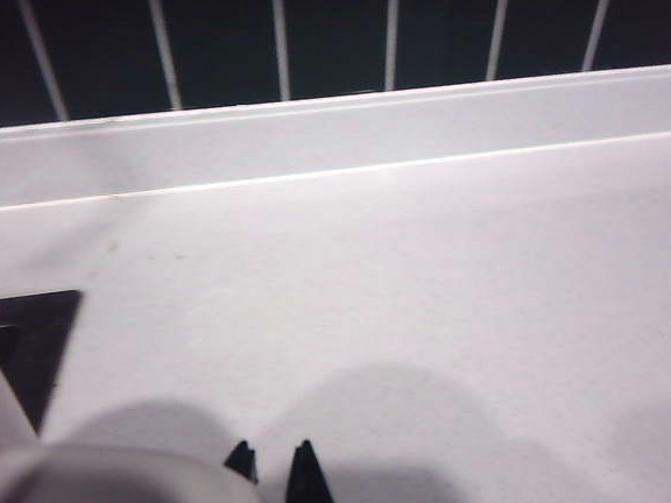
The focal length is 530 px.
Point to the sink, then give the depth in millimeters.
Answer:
(14, 328), 281 millimeters

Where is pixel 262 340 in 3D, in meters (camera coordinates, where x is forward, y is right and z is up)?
(0.276, -0.038, -0.047)

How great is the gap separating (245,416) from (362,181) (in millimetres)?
216

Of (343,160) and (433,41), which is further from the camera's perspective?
(343,160)

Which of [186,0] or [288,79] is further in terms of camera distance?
[288,79]

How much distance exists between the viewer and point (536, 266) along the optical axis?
317 millimetres

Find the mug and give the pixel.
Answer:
[100, 493]

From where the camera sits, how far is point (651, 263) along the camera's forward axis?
313 millimetres

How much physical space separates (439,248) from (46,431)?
23.3 centimetres

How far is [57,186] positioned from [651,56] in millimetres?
454

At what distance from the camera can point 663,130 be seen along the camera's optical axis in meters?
0.437

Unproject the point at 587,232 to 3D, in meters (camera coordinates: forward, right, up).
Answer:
(0.340, 0.160, 0.012)

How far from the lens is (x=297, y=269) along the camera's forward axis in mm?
322

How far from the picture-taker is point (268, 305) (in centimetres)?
29.7

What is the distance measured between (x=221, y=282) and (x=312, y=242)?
0.065m

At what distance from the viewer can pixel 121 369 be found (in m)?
0.263

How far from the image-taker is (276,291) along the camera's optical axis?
0.306 meters

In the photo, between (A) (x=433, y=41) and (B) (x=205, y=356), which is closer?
(B) (x=205, y=356)

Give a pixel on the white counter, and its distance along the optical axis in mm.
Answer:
(415, 307), 291 mm

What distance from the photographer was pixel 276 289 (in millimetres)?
308
